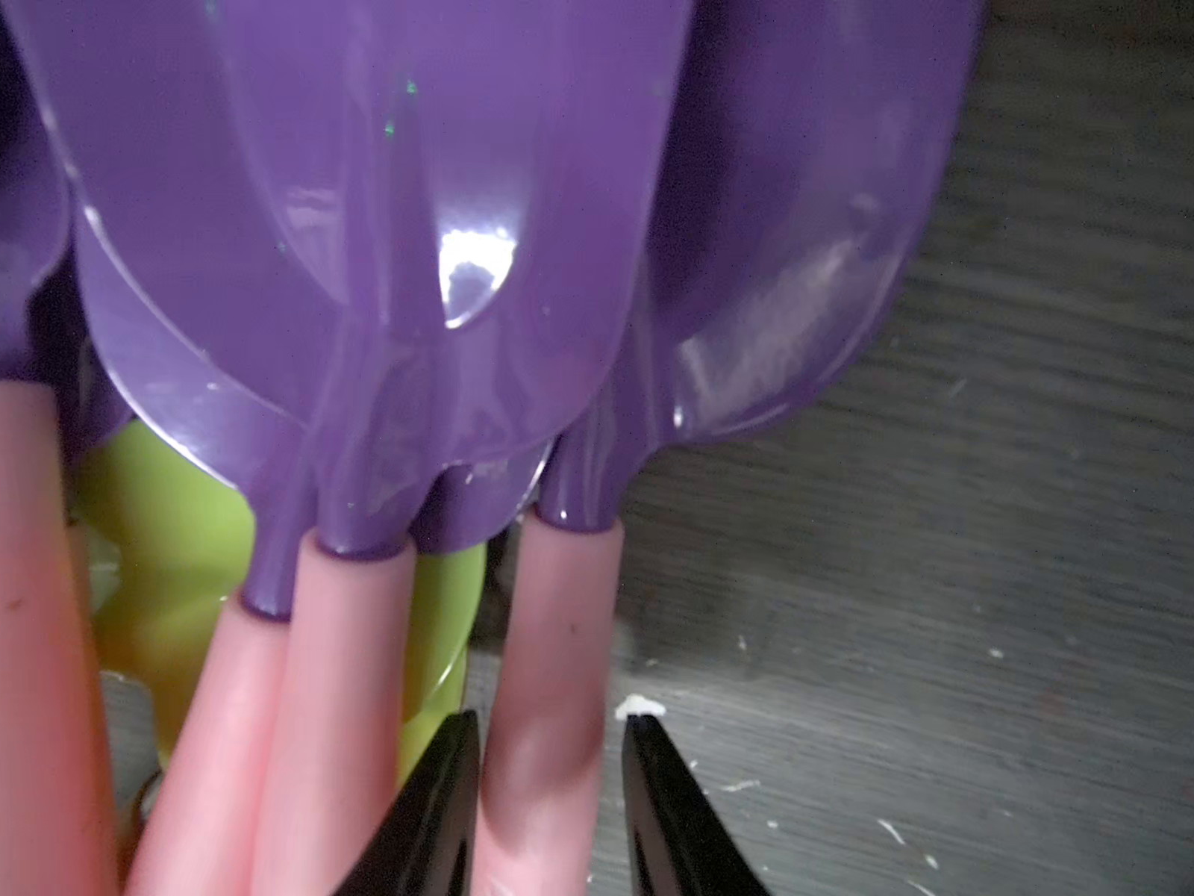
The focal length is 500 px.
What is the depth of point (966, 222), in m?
0.07
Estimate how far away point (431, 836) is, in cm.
6.6
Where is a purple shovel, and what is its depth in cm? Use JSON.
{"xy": [369, 200], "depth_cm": 6.0}
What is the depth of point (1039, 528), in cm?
8.2
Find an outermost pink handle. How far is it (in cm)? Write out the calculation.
Position in the image: (548, 714)
Endpoints: (495, 702), (604, 715)
Apparent size = √((604 - 495)² + (715 - 702)²) = 110 px
Real size ≈ 1.8 cm
Distance from the camera = focal length · real size / apparent size = 500 · 1.8 / 110 = 8.2 cm
